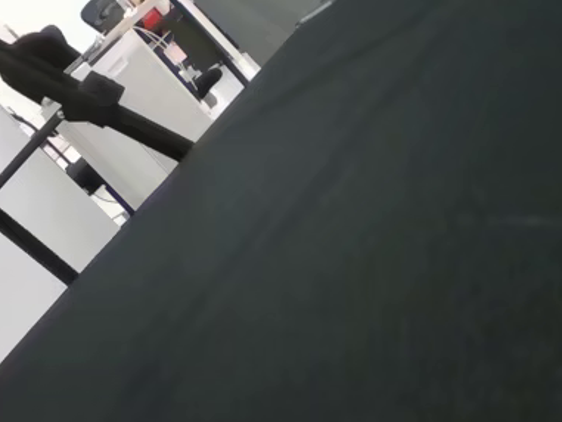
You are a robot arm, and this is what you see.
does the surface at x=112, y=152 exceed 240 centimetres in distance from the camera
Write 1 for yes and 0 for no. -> 1
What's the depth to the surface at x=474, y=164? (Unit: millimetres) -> The camera is separated from the surface at x=474, y=164 by 297 millimetres.
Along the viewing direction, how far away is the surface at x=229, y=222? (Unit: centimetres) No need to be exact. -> The range from the camera to the surface at x=229, y=222 is 45 centimetres.
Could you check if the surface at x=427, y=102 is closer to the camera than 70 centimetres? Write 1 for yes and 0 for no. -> 1
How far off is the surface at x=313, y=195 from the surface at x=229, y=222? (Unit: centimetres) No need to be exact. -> The segment joining the surface at x=229, y=222 and the surface at x=313, y=195 has a length of 7 centimetres.
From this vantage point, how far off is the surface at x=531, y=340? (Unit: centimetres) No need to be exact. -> Looking through the camera, the surface at x=531, y=340 is about 20 centimetres away.
